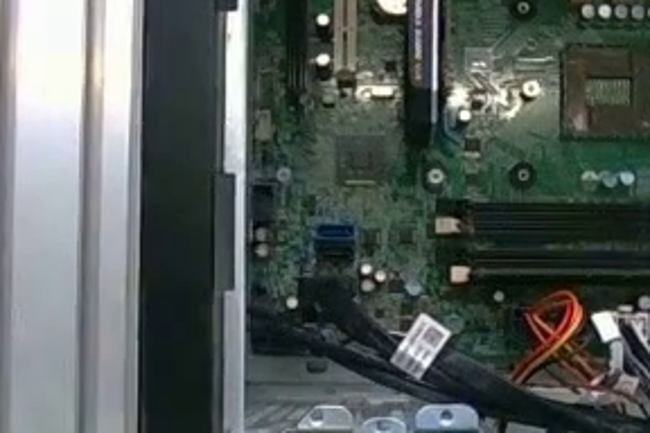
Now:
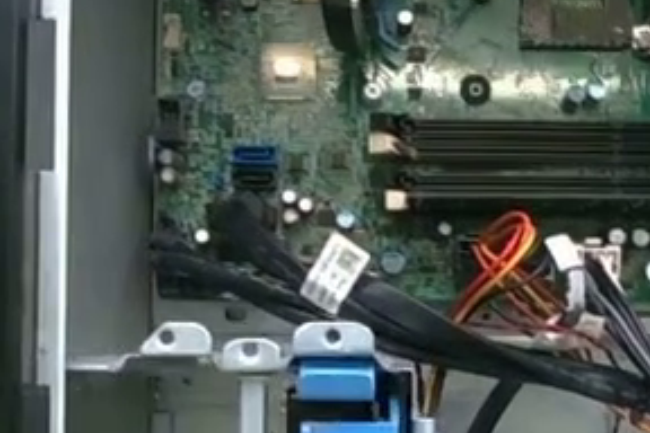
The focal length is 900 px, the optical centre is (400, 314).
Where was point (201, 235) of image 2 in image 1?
[292, 302]
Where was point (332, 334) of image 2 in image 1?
[446, 414]
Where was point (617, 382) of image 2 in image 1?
[648, 432]
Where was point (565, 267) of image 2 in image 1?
[607, 339]
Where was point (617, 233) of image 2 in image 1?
[645, 300]
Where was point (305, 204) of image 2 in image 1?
[380, 275]
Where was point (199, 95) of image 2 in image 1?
[286, 180]
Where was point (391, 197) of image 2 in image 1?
[456, 272]
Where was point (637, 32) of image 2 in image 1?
out of view
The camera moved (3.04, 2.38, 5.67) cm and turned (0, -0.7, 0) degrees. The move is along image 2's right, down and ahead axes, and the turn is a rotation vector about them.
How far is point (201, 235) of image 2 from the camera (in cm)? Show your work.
Match in image 1: (292, 302)
Lens distortion: small
With the camera's turn undone = (292, 302) rotated by (0, 0.7, 0) degrees = (303, 302)
Shift in x = 303 - 201 = 102 px
Pixels from centre = 303 - 400 = -97 px
Depth = (focal length * move right - pixels from centre * move ahead) / shift = (900 * 3.04 - (-97) * 5.67) / 102 = (2736 - (-549.99)) / 102 = 3285.99 / 102 = 32.2 cm
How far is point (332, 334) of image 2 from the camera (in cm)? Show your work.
Match in image 1: (446, 414)
Lens distortion: small
With the camera's turn undone = (446, 414) rotated by (0, 0.7, 0) degrees = (457, 414)
Shift in x = 457 - 332 = 125 px
Pixels from centre = 457 - 400 = 57 px
Depth = (focal length * move right - pixels from centre * move ahead) / shift = (900 * 3.04 - 57 * 5.67) / 125 = (2736 - 323.19) / 125 = 2412.81 / 125 = 19.3 cm
